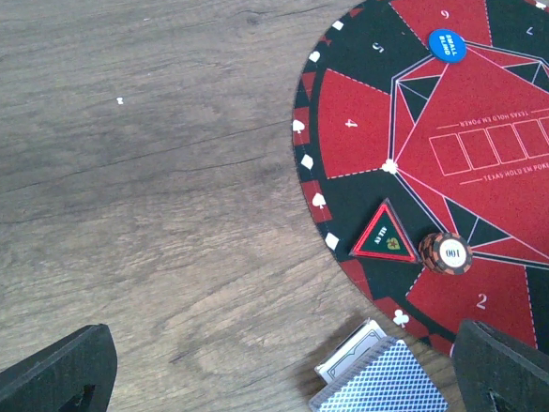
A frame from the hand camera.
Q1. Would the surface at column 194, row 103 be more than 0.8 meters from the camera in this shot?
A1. no

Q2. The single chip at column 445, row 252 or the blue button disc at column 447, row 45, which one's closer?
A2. That's the single chip.

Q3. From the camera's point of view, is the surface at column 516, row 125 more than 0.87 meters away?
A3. no

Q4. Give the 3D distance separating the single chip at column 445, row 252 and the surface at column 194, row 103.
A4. Roughly 0.289 meters.

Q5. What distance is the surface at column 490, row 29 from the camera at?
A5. Close to 0.466 meters.

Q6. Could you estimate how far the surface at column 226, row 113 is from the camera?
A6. Close to 0.385 meters.

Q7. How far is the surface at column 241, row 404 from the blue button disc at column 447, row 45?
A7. ~0.457 meters

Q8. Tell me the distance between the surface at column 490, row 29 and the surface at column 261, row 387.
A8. 0.504 meters or so.

